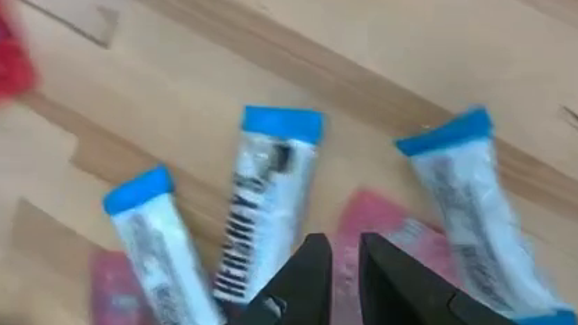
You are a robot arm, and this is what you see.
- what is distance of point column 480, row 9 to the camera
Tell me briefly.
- It's roughly 155 mm from the lens.
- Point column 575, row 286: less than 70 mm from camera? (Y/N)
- N
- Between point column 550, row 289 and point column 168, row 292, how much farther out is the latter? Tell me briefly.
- Point column 168, row 292 is 43 mm farther back.
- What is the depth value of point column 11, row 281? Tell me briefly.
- The camera is 242 mm from point column 11, row 281.
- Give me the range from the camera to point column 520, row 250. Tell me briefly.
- Point column 520, row 250 sits about 148 mm away.
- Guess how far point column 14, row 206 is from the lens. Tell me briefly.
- Close to 232 mm.
